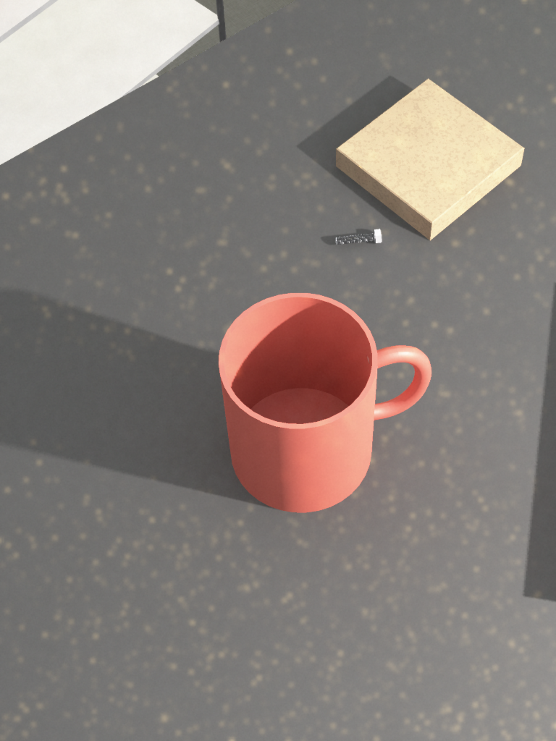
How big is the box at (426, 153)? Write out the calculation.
True size ≈ 9.6 cm
Edges: (378, 116), (481, 197)
Size in the image = √((481 - 378)² + (197 - 116)²) = 131 px
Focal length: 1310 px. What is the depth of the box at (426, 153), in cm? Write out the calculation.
Distance from the camera = focal length × true size / size in the image = 1310 × 9.6 / 131 = 96.0 cm
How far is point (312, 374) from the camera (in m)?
0.834
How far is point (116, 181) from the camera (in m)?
0.947
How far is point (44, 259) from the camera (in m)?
0.914
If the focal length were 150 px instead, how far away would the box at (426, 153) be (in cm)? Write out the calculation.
Distance from the camera = focal length × true size / size in the image = 150 × 9.6 / 131 = 11.0 cm
